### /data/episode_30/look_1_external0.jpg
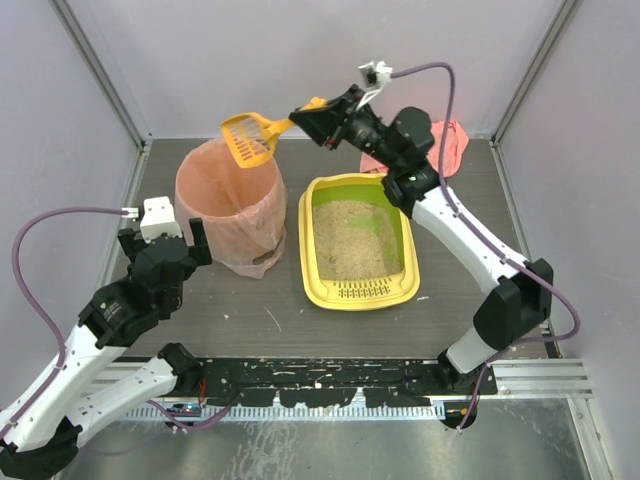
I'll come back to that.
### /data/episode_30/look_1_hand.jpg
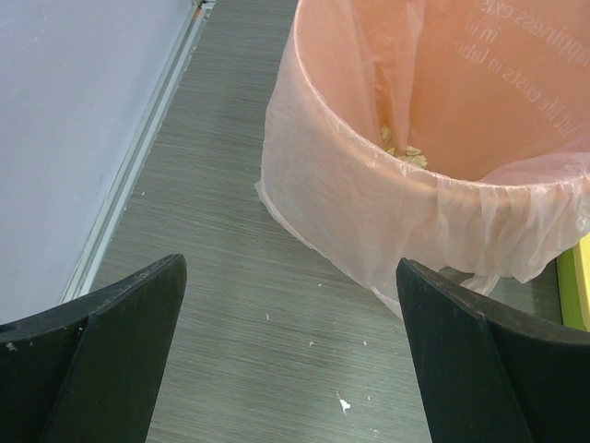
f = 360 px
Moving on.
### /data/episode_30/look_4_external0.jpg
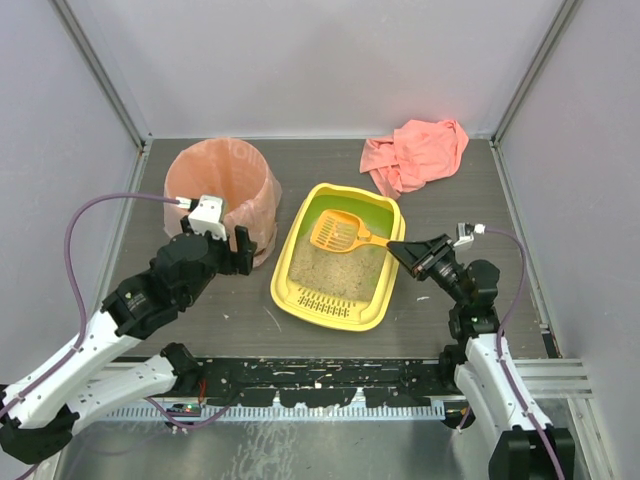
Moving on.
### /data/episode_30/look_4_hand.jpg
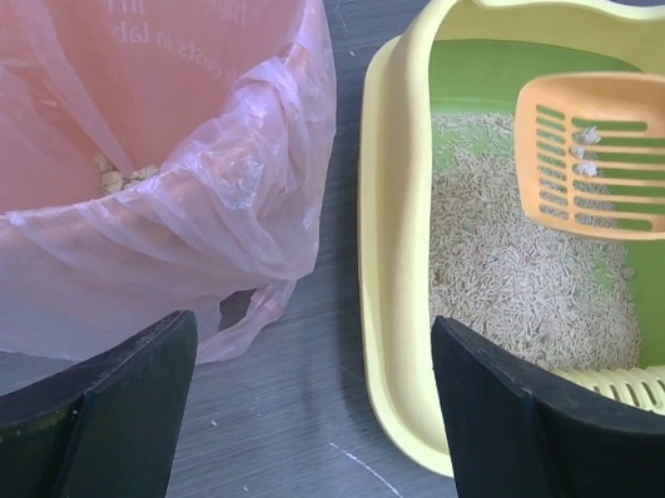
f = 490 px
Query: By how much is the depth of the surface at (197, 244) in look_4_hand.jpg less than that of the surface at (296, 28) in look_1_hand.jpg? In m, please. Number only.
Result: 0.037
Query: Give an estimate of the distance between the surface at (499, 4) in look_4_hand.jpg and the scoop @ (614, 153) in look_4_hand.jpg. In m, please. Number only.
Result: 0.145
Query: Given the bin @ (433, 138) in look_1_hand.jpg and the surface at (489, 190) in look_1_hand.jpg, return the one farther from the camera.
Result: bin @ (433, 138) in look_1_hand.jpg
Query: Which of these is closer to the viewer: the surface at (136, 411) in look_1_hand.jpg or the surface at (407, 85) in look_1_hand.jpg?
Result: surface at (136, 411) in look_1_hand.jpg
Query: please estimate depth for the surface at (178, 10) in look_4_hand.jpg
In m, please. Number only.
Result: 0.299
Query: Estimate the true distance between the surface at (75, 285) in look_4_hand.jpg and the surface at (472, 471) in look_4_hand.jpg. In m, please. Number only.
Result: 0.165
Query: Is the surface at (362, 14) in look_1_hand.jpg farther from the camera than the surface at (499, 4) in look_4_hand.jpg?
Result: no
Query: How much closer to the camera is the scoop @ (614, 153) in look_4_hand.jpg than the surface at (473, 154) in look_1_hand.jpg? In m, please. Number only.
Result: 0.056
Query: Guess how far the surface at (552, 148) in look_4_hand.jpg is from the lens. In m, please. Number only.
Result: 0.293
